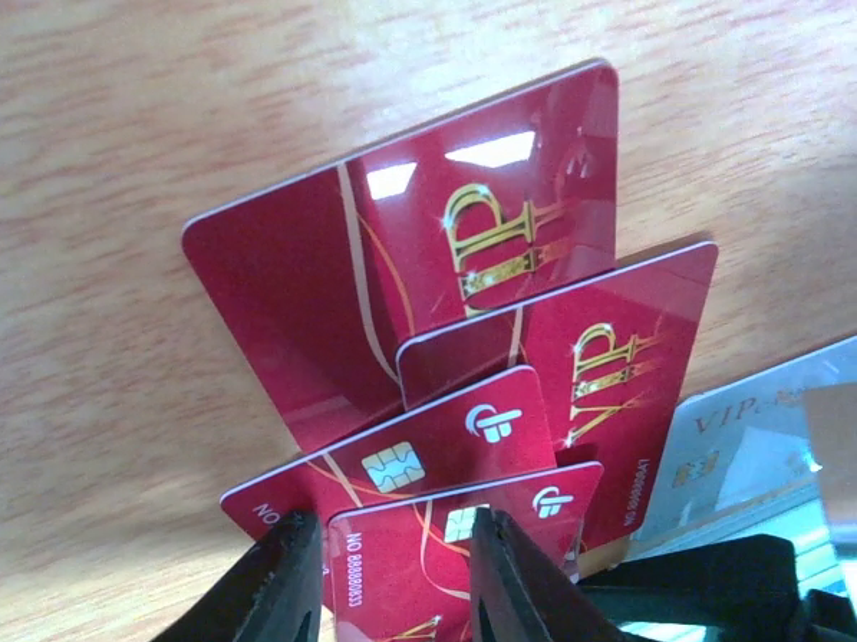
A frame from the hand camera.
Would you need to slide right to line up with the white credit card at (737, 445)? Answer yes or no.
yes
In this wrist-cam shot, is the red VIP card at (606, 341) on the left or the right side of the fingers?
My answer: right.
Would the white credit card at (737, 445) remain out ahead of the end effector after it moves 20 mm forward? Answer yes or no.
yes
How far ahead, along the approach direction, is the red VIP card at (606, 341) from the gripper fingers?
0.011 m in the pointing direction.
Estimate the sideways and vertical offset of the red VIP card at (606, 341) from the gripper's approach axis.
Shift 0.034 m right and 0.032 m up.
